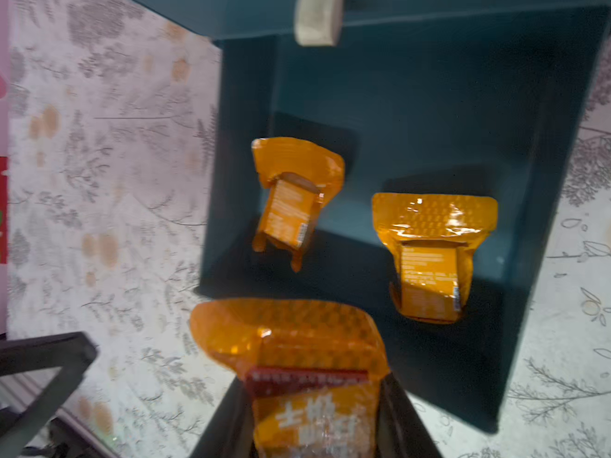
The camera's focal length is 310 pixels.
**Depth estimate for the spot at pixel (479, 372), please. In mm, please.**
about 179 millimeters

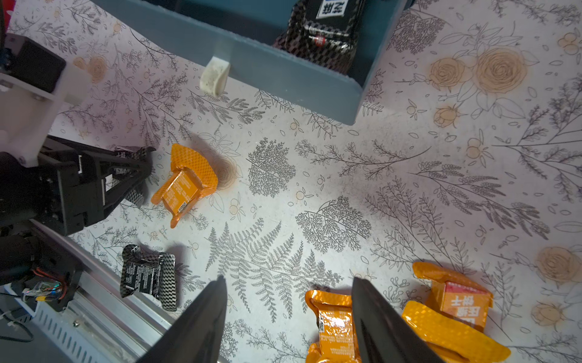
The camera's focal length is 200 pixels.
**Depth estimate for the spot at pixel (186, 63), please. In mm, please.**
about 269 millimeters

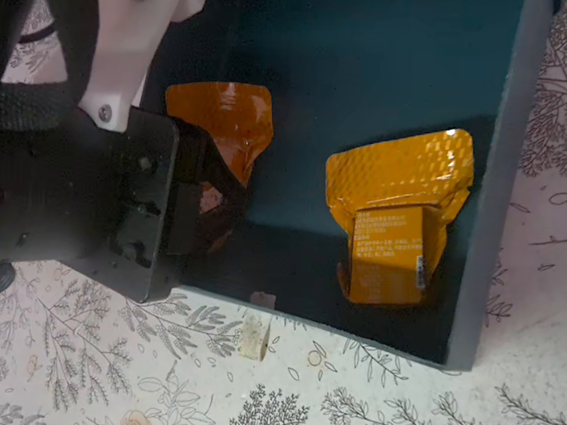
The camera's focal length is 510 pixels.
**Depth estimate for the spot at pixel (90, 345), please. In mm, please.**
about 339 millimeters

